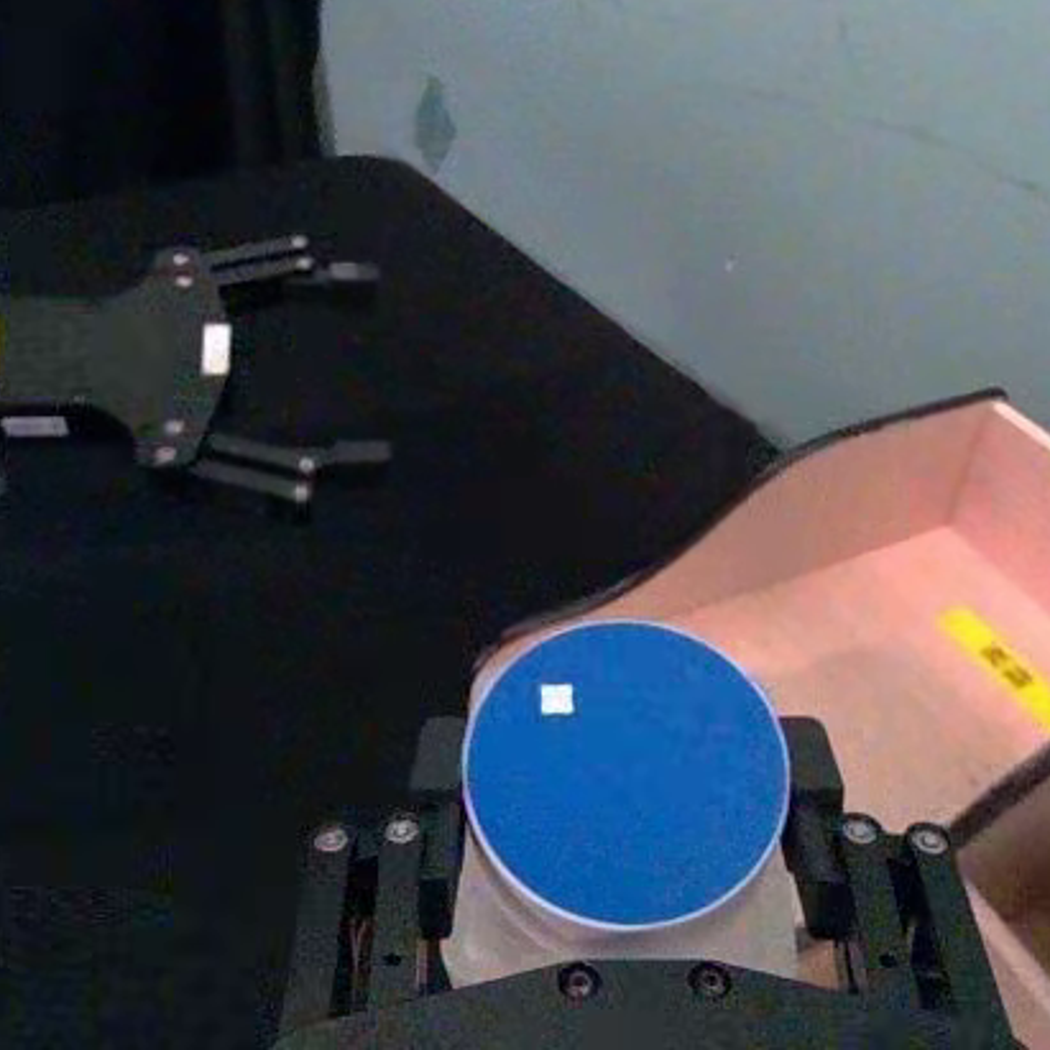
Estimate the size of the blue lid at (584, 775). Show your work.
True size ≈ 4.5 cm
Edges: (466, 775), (788, 775)
Apparent size = 788 - 466 = 322 px
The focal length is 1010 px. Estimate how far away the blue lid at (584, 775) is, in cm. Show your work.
Distance from the camera = focal length * true size / apparent size = 1010 * 4.5 / 322 = 14.1 cm
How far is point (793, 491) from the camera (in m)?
0.307
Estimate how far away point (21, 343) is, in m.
0.317
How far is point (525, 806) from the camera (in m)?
0.137
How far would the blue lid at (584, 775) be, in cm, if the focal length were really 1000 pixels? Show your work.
Distance from the camera = focal length * true size / apparent size = 1000 * 4.5 / 322 = 14.0 cm
